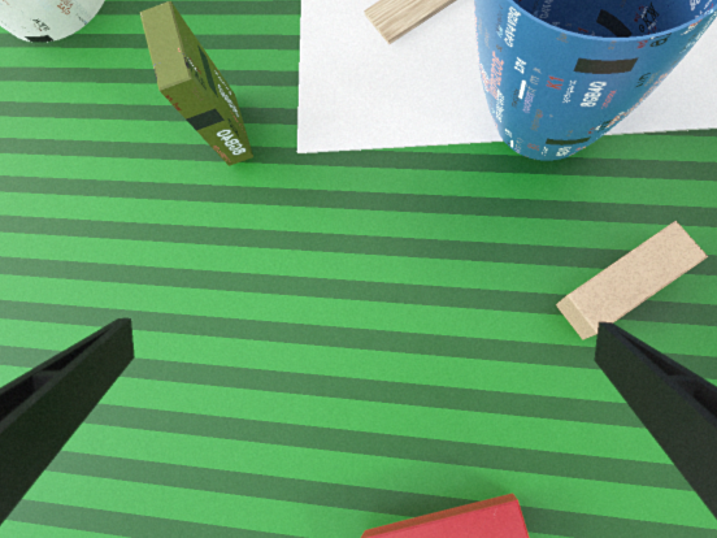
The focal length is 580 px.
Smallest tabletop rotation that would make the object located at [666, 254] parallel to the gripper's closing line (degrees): 33 degrees
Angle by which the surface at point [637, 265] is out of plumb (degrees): 90 degrees
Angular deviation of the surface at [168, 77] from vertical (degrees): 88 degrees
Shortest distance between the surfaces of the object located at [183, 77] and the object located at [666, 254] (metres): 0.168 meters
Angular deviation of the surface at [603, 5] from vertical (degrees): 8 degrees
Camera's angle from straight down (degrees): 15 degrees
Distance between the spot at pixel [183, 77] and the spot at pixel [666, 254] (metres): 0.210 meters
